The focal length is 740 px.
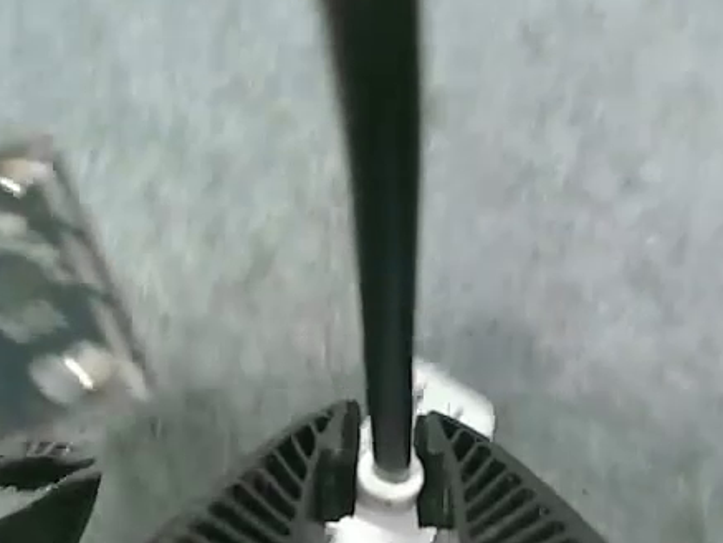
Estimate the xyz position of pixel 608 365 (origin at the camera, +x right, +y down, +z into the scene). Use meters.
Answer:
(0.074, 0.028, 0.219)

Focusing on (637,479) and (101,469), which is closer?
(637,479)

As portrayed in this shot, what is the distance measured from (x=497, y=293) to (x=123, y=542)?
0.13 metres

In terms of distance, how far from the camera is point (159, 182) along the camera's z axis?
0.872 ft

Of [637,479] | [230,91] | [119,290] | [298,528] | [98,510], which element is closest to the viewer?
[298,528]

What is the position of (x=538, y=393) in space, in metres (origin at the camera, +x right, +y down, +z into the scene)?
(0.053, 0.037, 0.219)

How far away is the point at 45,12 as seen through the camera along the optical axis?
30.1 centimetres

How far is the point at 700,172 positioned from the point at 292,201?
13.6cm

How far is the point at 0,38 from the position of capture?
29.9 centimetres

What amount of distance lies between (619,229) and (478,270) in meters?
0.05

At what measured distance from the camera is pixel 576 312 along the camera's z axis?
0.744 feet

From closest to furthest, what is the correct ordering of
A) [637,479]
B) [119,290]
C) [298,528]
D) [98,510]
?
[298,528] < [637,479] < [98,510] < [119,290]

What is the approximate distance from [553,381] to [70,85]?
202 millimetres

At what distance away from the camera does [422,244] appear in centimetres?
24.3

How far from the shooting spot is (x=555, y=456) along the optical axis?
211 millimetres

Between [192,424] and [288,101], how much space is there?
11.6 centimetres

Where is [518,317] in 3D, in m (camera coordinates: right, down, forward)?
(0.049, 0.014, 0.229)

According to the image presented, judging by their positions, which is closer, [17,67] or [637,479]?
[637,479]

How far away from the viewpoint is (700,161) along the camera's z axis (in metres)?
0.24

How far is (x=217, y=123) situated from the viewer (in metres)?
0.27

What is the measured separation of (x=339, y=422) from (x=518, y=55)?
186 mm

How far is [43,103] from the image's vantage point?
285mm
